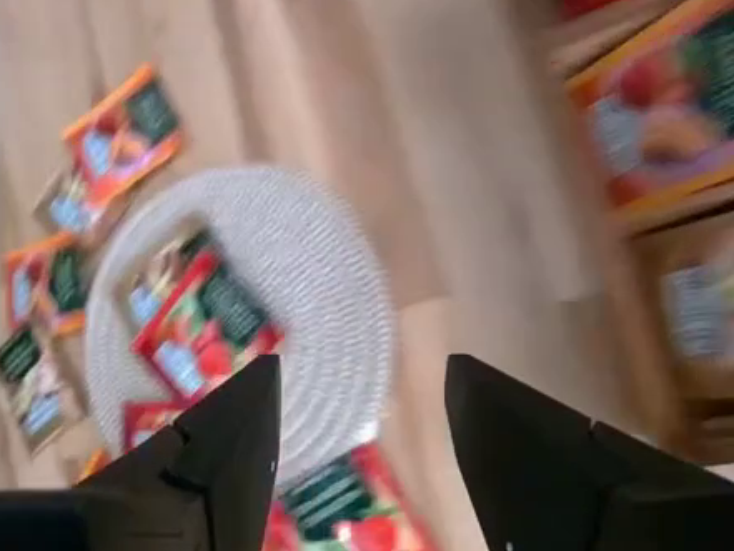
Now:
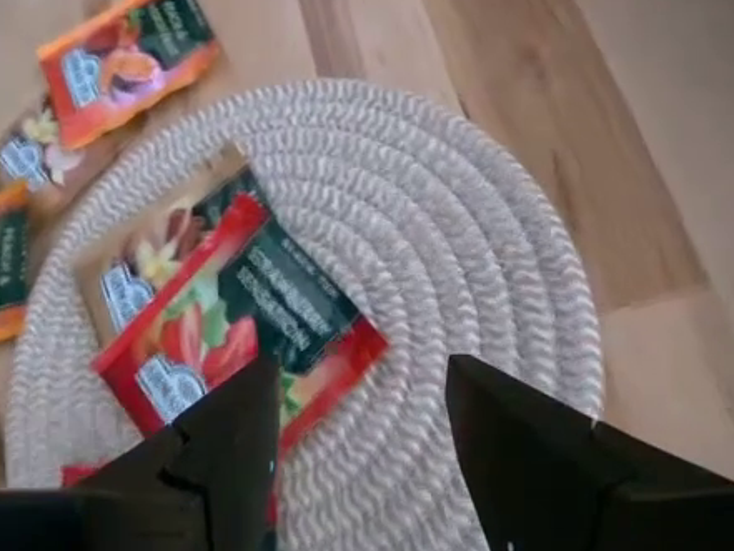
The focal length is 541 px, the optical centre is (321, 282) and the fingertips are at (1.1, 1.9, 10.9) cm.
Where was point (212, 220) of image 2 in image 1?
[190, 259]
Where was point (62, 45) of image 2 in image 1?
[80, 128]
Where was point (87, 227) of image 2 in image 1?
[115, 261]
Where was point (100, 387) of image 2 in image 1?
[136, 358]
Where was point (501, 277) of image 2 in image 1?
[343, 293]
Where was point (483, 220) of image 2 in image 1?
[335, 259]
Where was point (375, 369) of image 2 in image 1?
[280, 344]
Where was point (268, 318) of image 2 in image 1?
[226, 317]
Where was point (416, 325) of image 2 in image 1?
[301, 320]
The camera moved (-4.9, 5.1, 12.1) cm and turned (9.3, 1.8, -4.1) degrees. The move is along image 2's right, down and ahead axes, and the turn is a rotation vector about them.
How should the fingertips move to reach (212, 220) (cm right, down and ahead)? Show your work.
In image 1: (190, 259)
Lens distortion: small
With the camera's turn undone = (190, 259) rotated by (-9.3, -1.8, 4.1) degrees = (170, 337)
Shift in y = 337 - 220 = 117 px
Pixels from centre = 337 - 282 = 55 px
Depth = (focal length · move down - pixels from centre · move ahead) / shift = (541 · 5.1 - 55 · 12.1) / 117 = (2759.1 - 665.5) / 117 = 2093.6 / 117 = 17.9 cm
Right of the camera = (x - centre x) · depth / focal length = (212 - 321) · 17.9 / 541 = -3.6 cm
Down from the camera = (y - centre y) · depth / focal length = (220 - 282) · 17.9 / 541 = -2.1 cm
Offset = (right, down, depth) - fingertips = (-3.6, -2.1, 17.9) - (1.1, 1.9, 10.9) = (-4.7, -4.0, 7.0) cm
Would closing now pinch that exact spot? no
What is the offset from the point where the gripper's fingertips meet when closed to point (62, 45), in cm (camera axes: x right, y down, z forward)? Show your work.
In image 1: (80, 128)
Lens distortion: small
With the camera's turn undone = (80, 128) rotated by (-9.3, -1.8, 4.1) degrees = (76, 201)
Shift in y = 201 - 45 = 156 px
Pixels from centre = 201 - 282 = -81 px
Depth = (focal length · move down - pixels from centre · move ahead) / shift = (541 · 5.1 - (-81) · 12.1) / 156 = (2759.1 - (-980.1)) / 156 = 3739.2 / 156 = 24.0 cm
Right of the camera = (x - centre x) · depth / focal length = (62 - 321) · 24.0 / 541 = -11.5 cm
Down from the camera = (y - centre y) · depth / focal length = (45 - 282) · 24.0 / 541 = -10.5 cm
Offset = (right, down, depth) - fingertips = (-11.5, -10.5, 24.0) - (1.1, 1.9, 10.9) = (-12.6, -12.4, 13.1) cm
Would closing now pinch that exact spot? no
